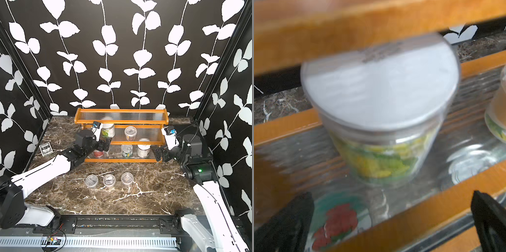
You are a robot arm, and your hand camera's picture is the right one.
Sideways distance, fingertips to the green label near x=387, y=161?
0.3cm left
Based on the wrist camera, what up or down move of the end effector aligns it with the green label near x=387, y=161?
2.0cm up
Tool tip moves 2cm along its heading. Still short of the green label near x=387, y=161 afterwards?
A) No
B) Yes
A)
